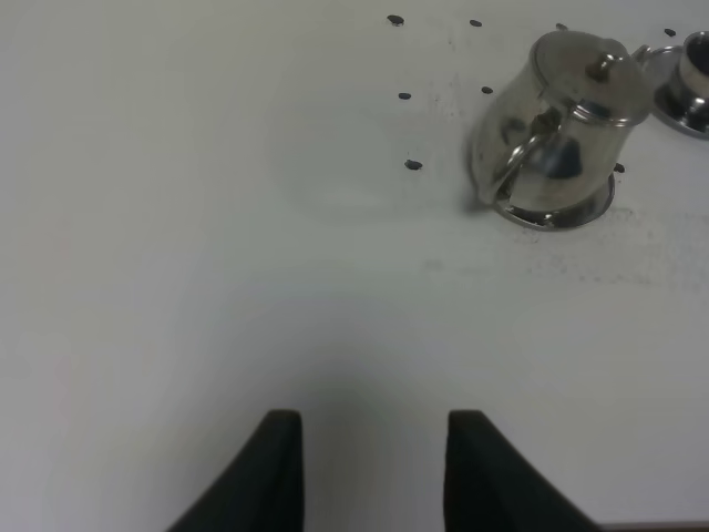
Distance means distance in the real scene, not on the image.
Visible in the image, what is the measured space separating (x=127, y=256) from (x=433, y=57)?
0.884ft

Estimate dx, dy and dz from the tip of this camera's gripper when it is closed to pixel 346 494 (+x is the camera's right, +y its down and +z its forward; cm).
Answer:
(-1.0, 7.8, 19.9)

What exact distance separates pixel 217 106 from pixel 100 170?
0.289 feet

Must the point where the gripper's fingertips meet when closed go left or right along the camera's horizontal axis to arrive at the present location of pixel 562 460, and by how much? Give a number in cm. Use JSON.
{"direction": "right", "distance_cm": 10.1}

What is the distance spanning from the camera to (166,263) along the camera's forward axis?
1.239ft

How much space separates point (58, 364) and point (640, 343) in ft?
1.042

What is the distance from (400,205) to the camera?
1.390ft

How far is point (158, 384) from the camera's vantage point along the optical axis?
13.35 inches

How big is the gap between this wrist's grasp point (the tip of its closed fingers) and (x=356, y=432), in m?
0.223

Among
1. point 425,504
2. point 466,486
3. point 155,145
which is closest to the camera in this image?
point 466,486

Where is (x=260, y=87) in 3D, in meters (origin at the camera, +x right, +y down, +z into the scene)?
(-0.068, -0.125, 0.462)

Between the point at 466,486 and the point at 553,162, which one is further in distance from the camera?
the point at 553,162

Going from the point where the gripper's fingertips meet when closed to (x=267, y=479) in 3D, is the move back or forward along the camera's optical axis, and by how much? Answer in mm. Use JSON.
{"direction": "back", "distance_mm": 26}

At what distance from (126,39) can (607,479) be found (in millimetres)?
410

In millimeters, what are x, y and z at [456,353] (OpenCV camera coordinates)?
(54, 46, 373)

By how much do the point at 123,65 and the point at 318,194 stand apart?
0.164m

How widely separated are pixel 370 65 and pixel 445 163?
0.330 feet

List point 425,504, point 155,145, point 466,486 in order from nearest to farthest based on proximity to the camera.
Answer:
point 466,486 → point 425,504 → point 155,145

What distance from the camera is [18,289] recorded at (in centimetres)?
35.5

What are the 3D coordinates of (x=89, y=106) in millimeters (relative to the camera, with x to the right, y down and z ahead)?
(-172, -103, 430)

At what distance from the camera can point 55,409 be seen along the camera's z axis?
1.062ft

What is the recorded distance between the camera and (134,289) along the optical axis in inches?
14.39

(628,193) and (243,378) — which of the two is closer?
(243,378)

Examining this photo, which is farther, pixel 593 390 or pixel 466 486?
pixel 593 390

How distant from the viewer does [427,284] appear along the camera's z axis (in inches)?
15.54

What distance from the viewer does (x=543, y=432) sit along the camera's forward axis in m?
0.355

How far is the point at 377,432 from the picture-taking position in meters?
0.342
